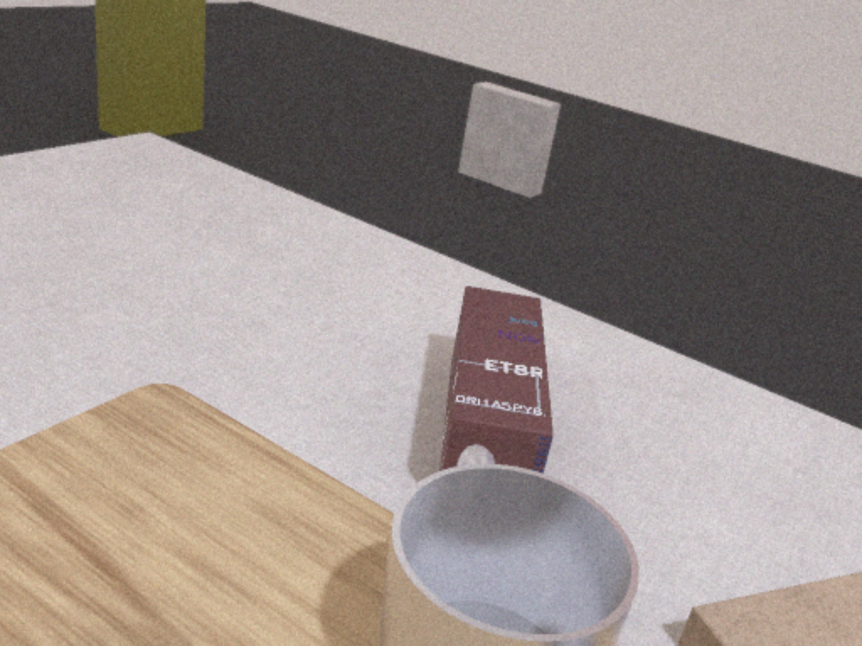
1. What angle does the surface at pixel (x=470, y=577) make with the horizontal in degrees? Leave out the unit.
85
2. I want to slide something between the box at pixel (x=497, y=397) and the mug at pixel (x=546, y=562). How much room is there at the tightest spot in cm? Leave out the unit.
1.7
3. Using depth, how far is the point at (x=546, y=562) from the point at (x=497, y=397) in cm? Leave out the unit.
8.2
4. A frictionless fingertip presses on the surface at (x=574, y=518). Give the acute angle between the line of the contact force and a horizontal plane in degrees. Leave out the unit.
1
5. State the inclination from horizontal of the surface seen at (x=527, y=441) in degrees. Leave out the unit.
90
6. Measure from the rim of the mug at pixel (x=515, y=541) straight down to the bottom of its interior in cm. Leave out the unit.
5.8
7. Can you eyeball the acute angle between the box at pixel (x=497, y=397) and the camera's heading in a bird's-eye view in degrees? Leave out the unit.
0
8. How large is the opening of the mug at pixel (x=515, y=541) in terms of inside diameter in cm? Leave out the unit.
7.0
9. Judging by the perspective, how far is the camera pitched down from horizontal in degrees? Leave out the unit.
27
